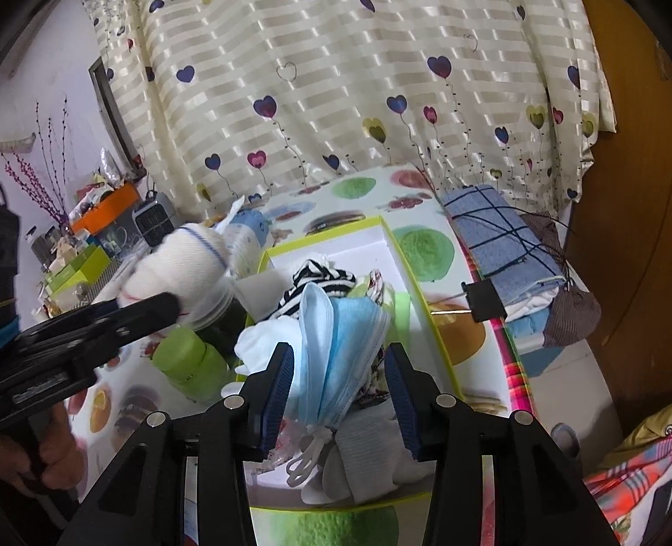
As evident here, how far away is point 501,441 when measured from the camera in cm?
5.9

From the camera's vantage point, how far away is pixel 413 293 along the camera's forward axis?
22.8 cm

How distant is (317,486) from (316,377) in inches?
2.64

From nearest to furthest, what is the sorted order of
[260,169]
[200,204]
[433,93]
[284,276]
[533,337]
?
[284,276], [533,337], [433,93], [260,169], [200,204]

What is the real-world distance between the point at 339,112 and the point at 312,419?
658 mm

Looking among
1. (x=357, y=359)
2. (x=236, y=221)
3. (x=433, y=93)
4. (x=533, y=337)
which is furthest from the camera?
(x=433, y=93)

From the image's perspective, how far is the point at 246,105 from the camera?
1.903ft

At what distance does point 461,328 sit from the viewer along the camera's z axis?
0.206 metres

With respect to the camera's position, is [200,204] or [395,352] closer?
[395,352]

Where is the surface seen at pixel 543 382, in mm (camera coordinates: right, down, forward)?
(712, 367, 656)

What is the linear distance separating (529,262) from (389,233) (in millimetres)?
392

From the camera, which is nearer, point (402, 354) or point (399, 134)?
point (402, 354)

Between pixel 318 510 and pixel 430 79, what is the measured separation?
777mm

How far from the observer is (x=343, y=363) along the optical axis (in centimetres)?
14.1

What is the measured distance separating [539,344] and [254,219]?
25.49 inches

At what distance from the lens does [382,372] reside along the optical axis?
16.0 cm

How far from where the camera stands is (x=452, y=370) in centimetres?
14.6

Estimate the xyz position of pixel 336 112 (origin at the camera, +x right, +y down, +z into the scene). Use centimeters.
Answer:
(0.1, -39.7, 58.3)

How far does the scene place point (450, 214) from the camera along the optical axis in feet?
2.038

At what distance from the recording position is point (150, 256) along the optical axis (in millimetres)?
140

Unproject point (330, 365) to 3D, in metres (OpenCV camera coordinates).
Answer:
(-0.003, 0.051, 0.142)

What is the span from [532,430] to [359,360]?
0.100 metres

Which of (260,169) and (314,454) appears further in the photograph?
(260,169)
